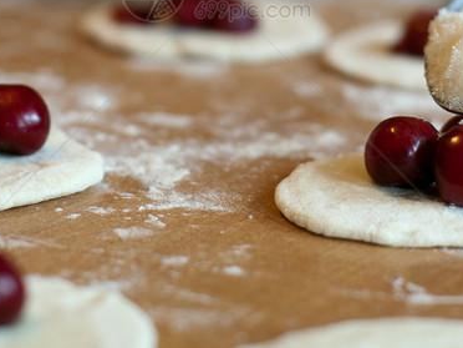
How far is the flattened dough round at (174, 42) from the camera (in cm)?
62.3
